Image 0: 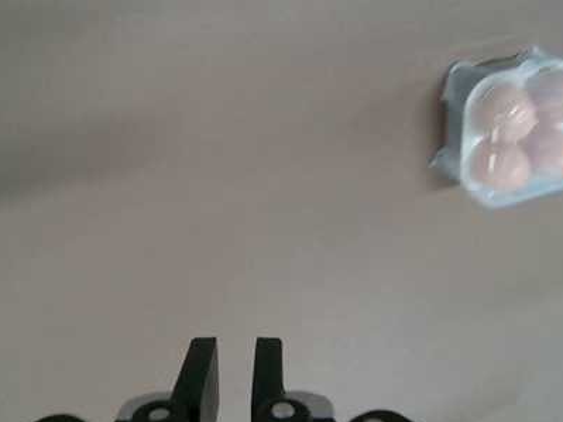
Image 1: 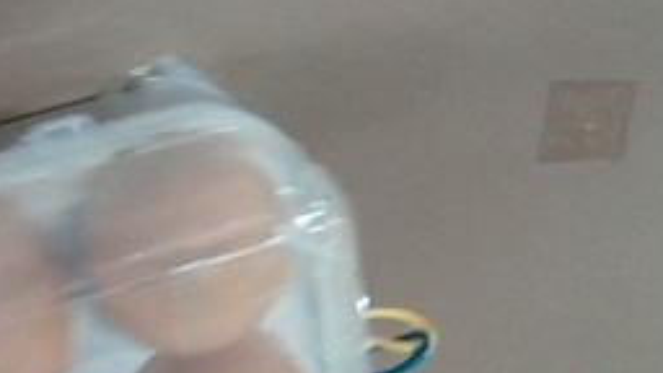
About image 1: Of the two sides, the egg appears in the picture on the left.
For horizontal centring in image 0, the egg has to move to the left.
